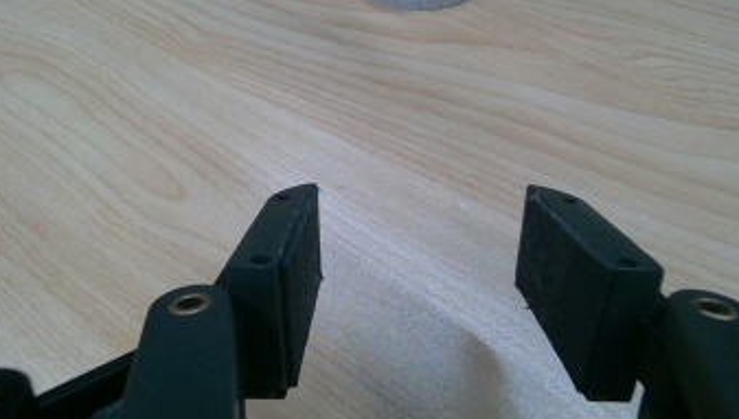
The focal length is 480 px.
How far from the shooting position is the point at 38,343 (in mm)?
121

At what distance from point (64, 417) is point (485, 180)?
0.402ft

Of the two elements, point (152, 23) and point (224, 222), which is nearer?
point (224, 222)

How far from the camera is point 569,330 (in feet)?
0.265

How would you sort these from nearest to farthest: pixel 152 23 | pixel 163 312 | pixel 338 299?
1. pixel 163 312
2. pixel 338 299
3. pixel 152 23

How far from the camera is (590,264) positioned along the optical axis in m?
0.074

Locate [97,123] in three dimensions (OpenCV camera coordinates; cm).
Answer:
(-9.5, -3.0, 16.8)

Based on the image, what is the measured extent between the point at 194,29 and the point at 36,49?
0.205 feet

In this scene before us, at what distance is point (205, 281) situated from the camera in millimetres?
131

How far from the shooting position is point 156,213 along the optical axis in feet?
0.475

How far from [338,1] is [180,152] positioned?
105 mm

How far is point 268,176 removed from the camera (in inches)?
6.03

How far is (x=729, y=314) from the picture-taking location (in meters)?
0.064

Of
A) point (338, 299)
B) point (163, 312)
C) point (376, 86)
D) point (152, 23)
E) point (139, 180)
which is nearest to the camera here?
point (163, 312)

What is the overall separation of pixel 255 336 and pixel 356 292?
2.25 inches

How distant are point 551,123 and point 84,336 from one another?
0.513 ft

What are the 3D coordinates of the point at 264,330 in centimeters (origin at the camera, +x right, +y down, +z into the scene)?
(-1.6, 1.8, 7.3)

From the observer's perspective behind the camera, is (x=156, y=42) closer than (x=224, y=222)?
No

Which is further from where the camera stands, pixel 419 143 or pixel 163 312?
pixel 419 143

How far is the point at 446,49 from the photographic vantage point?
0.193m

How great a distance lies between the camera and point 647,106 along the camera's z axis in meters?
0.171

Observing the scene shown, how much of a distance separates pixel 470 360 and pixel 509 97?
101 mm

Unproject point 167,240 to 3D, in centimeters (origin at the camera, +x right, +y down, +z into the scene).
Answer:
(-5.8, 0.9, 13.9)
